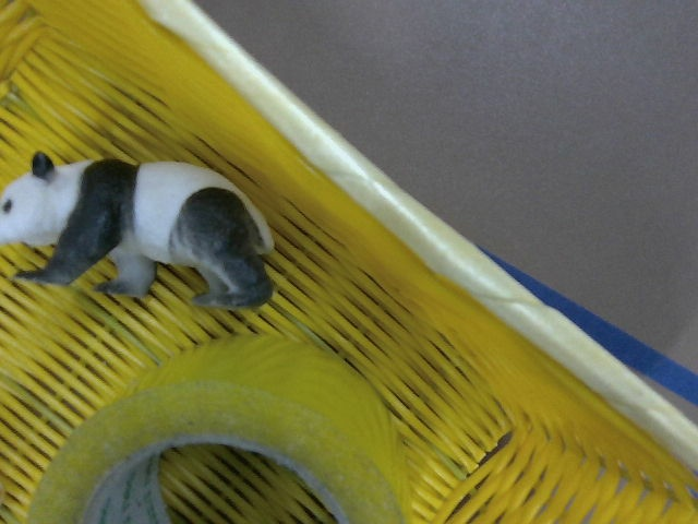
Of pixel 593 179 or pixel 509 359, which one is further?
pixel 593 179

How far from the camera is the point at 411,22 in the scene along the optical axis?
0.576 feet

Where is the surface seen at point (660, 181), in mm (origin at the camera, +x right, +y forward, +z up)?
(111, 179, 28)

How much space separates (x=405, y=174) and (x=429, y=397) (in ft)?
0.27

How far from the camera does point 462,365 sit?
0.17 meters

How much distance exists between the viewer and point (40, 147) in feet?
0.57

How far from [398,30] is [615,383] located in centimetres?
13.2

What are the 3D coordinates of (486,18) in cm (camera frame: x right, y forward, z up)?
(4.8, 17.5, 8.4)

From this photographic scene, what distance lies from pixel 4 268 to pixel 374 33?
0.16 metres

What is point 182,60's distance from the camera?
4.83 inches

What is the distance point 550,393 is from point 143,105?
160 mm

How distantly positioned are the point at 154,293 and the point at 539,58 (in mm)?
160

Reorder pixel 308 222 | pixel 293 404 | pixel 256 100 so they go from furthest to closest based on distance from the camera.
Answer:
pixel 308 222 > pixel 293 404 > pixel 256 100

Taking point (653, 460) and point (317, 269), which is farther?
point (317, 269)

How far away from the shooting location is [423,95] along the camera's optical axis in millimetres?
178

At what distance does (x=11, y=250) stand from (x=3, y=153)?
34 millimetres

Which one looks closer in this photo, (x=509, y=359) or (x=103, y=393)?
(x=509, y=359)

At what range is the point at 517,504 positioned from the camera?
16.4 centimetres

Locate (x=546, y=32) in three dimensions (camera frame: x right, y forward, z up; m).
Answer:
(0.069, 0.175, 0.079)

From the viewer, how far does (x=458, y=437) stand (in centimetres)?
18.0

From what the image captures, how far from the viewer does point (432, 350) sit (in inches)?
7.01

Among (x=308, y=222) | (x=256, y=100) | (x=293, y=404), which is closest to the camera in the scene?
(x=256, y=100)

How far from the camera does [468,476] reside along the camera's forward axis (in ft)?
0.59
